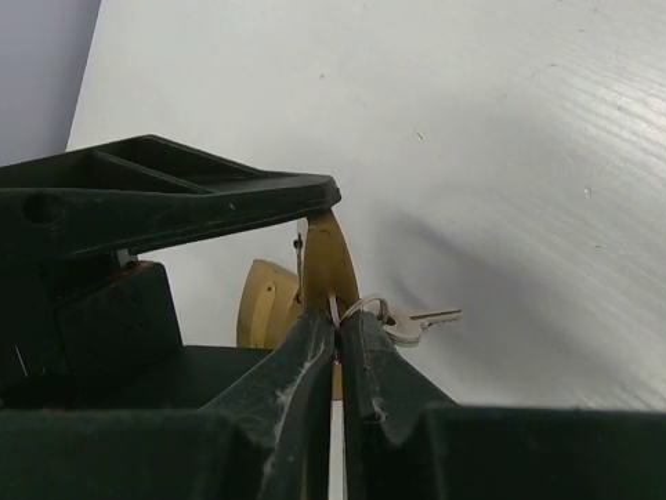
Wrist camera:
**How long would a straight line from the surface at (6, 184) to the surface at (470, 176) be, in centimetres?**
18.9 centimetres

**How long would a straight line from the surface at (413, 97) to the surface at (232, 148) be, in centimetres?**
17.1 centimetres

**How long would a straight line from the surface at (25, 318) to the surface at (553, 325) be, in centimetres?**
19.4 centimetres

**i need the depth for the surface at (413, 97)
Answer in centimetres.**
28.3 centimetres

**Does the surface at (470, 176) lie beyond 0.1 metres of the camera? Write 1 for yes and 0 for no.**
1

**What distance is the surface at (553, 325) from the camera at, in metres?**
0.224 metres

